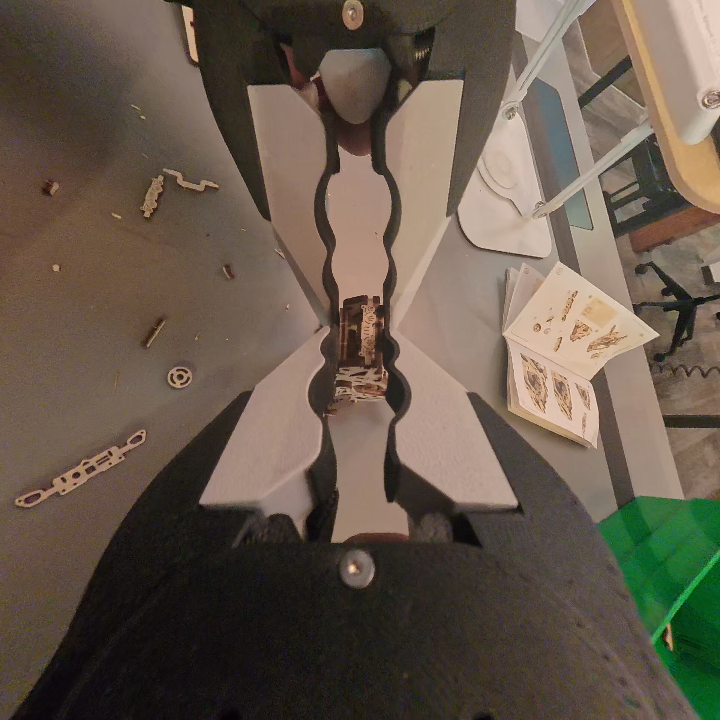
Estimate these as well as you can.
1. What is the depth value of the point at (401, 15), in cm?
8.4
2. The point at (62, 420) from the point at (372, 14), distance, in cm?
21.7
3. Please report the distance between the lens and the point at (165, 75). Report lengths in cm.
21.5
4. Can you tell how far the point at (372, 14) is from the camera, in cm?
8.4
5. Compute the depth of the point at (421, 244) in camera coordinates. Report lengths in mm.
125
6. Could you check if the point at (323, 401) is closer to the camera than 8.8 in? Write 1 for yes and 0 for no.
1
